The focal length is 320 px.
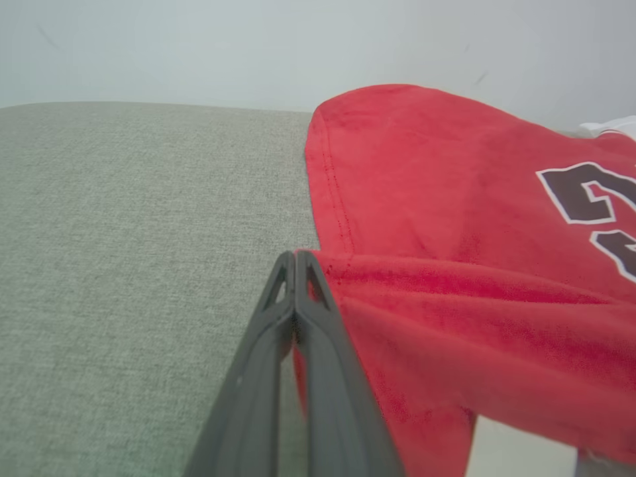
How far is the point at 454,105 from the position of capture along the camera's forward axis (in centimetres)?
25.1

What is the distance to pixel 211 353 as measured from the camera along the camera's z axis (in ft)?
0.385

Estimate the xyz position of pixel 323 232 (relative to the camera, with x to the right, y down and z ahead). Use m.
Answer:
(0.003, -0.003, 0.170)

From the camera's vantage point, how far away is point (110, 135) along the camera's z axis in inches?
9.20

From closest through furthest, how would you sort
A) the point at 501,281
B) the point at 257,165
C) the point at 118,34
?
the point at 501,281 < the point at 257,165 < the point at 118,34

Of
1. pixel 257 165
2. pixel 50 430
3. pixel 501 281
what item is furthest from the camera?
pixel 257 165

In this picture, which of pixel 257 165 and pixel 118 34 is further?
pixel 118 34

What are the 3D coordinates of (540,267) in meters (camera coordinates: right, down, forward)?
(0.107, 0.014, 0.160)

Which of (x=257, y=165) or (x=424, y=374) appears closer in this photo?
(x=424, y=374)

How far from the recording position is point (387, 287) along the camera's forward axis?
146mm

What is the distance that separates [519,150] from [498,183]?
0.045 m

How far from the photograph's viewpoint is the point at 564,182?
0.687 ft

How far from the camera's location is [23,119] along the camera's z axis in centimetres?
25.1

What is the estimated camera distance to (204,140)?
0.235m

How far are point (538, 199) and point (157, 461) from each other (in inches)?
9.05

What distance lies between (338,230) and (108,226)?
0.121 metres

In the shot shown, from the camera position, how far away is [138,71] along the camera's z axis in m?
0.420

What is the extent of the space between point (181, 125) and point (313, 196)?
14.3cm

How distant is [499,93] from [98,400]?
55.2 centimetres

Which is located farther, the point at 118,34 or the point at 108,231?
the point at 118,34

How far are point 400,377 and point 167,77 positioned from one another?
18.73 inches

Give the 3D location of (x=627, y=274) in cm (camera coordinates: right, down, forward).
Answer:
(14.8, 1.7, 15.7)

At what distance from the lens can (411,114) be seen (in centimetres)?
24.6
